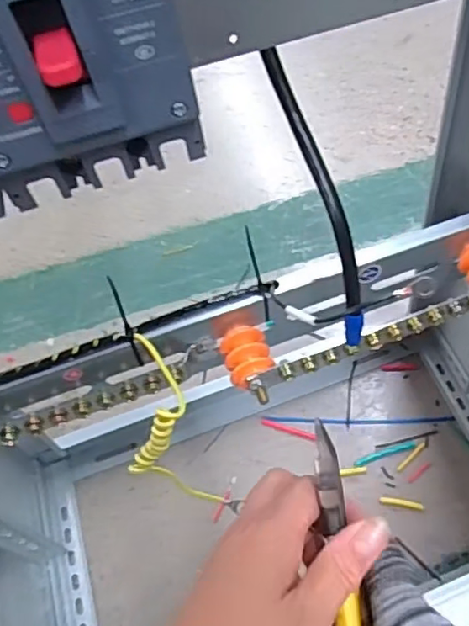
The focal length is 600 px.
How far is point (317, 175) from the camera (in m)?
0.369
